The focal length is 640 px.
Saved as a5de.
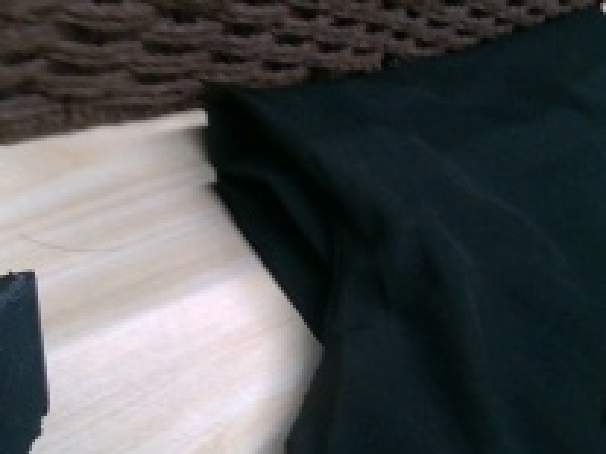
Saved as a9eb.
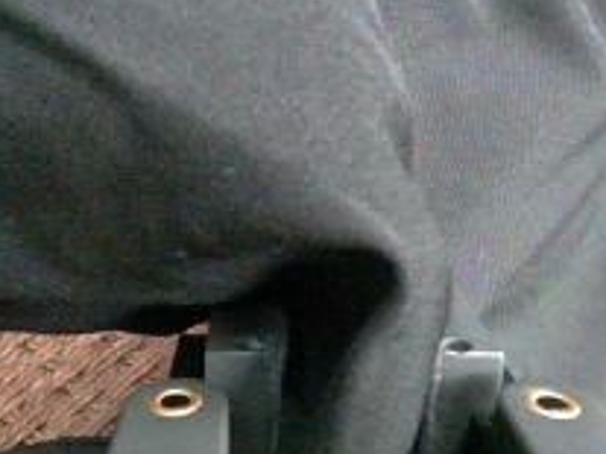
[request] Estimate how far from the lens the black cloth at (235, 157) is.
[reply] roughly 7.1 cm
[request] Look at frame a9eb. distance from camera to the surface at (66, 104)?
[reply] roughly 7.1 cm
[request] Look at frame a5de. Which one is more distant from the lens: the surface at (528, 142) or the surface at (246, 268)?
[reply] the surface at (528, 142)
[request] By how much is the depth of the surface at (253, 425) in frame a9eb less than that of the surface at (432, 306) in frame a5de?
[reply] 10.0 cm
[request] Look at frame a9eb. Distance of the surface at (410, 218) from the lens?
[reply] roughly 7.6 cm
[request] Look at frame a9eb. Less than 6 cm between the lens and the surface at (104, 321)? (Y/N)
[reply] N
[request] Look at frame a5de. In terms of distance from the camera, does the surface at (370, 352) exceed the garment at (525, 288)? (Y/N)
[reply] N
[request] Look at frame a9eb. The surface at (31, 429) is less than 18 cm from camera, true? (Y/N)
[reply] N
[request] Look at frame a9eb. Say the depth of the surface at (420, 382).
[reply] roughly 7.3 cm
